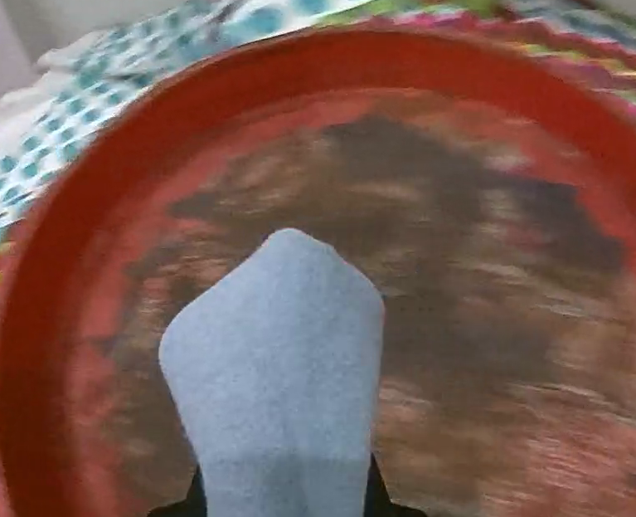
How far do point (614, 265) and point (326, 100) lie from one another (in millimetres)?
169

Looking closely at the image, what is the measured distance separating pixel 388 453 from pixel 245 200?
132 mm

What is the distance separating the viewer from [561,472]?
0.541 feet

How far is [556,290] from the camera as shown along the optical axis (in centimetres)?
20.6

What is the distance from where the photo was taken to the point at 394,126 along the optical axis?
0.853 ft

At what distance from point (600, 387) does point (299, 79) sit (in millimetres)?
207

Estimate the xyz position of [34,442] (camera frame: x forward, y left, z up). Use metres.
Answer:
(0.164, 0.109, -0.068)

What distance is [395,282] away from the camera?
212 mm

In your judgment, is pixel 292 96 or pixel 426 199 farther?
pixel 292 96

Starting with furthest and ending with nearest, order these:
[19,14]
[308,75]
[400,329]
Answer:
[19,14] > [308,75] > [400,329]

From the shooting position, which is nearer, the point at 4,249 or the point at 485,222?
the point at 485,222

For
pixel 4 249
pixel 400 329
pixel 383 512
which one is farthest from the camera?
pixel 4 249

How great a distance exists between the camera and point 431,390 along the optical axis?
186 mm

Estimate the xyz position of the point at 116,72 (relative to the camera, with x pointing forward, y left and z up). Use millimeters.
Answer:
(523, 224, 219)

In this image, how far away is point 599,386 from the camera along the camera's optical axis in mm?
182

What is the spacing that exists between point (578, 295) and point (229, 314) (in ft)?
0.536

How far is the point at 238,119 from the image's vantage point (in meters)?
0.263

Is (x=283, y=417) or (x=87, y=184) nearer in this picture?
(x=283, y=417)

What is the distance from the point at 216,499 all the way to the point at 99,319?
0.147 metres

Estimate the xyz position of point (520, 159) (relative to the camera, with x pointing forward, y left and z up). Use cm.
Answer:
(24.5, -10.4, 5.3)

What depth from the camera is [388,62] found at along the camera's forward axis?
25.9cm

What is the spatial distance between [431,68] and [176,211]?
154 mm

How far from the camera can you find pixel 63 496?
16.0cm
